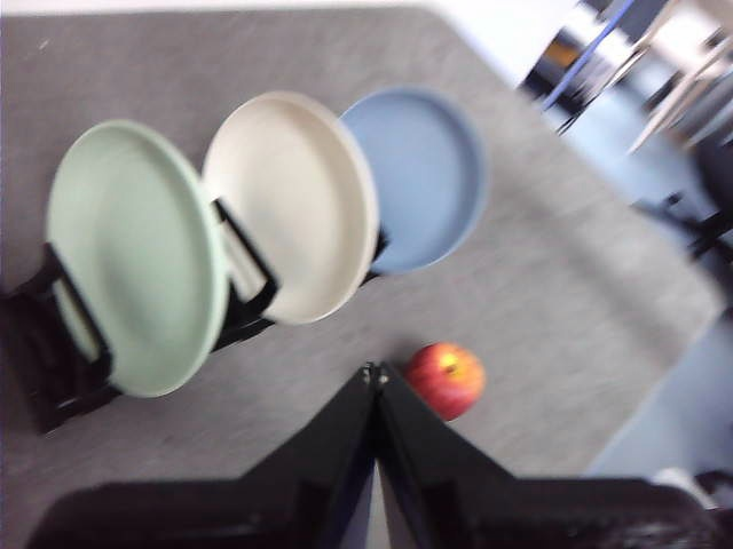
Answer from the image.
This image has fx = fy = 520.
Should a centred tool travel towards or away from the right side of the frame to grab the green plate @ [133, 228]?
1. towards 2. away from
2
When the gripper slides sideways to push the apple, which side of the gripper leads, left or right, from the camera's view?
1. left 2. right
2
